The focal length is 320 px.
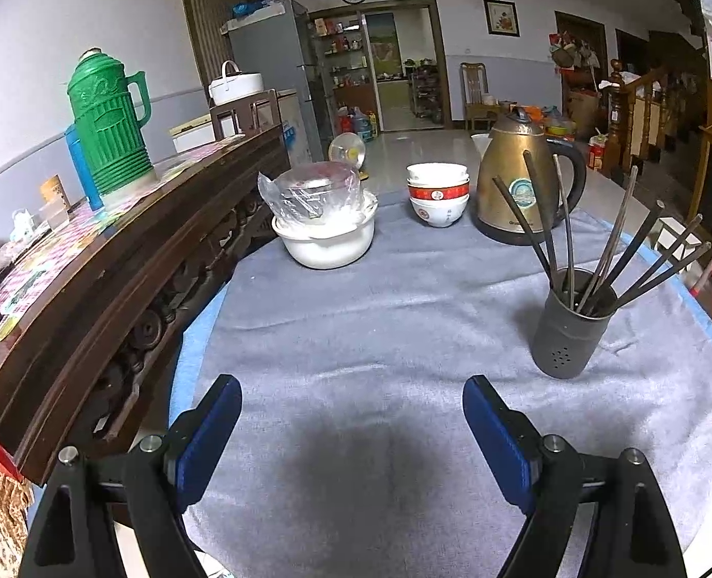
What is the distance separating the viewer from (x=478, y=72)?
3389mm

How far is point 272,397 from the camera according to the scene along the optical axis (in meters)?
0.345

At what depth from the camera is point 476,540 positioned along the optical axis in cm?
19.2

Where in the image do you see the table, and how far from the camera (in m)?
[376,311], 0.436 m

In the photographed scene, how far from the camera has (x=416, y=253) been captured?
1.748ft

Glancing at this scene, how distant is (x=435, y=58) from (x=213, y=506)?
4.964m

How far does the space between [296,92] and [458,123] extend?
8.785ft

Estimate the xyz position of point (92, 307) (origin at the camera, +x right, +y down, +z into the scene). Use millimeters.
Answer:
(-317, 21, 286)

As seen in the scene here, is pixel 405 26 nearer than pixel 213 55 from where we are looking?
No

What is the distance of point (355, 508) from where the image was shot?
9.27 inches

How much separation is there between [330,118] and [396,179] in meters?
1.296

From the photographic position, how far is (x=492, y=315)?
0.394 metres

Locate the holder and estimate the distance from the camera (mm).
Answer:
(570,324), 254 mm

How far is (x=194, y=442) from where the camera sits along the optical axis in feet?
0.232

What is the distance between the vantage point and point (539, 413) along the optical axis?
0.898ft

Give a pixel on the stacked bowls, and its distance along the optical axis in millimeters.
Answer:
(436, 194), 528 millimeters

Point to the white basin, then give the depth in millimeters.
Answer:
(325, 241), 481 millimeters

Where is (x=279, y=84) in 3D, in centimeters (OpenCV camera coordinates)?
(-66.7, -181.2, 232.7)

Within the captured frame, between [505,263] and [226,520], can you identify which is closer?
[226,520]

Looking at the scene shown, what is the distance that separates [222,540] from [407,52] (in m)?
5.226

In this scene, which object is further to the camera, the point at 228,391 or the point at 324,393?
the point at 324,393
